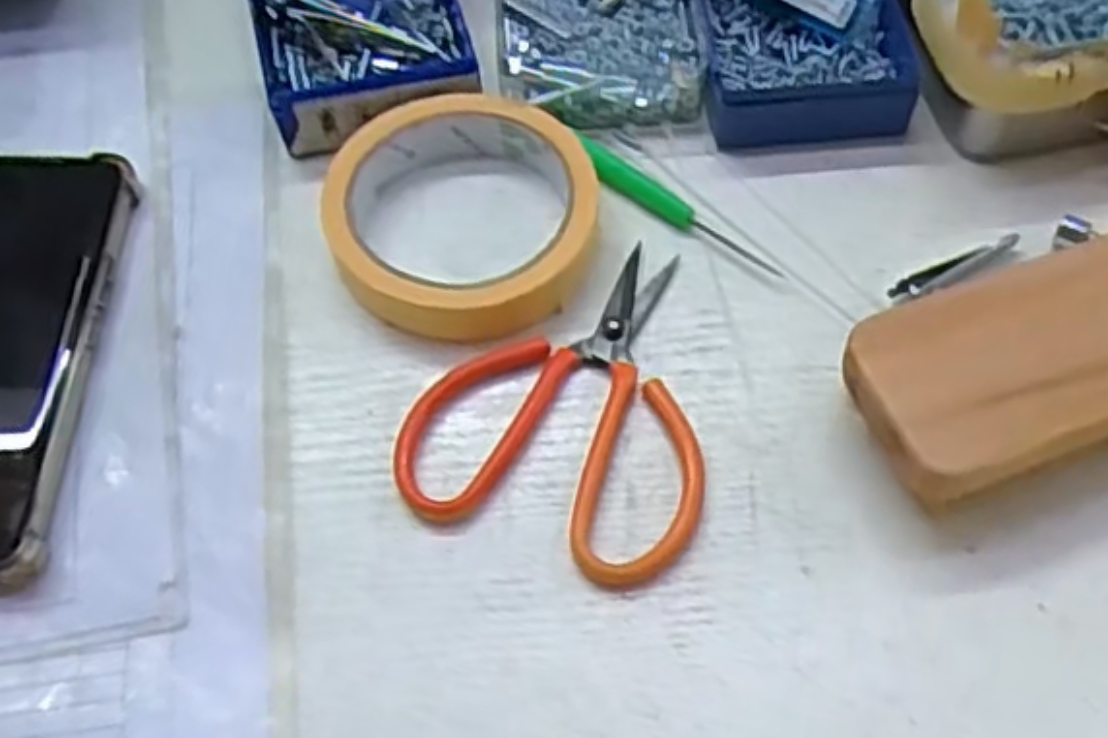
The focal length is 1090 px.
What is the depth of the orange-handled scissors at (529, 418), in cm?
36.7
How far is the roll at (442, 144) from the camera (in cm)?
38.8
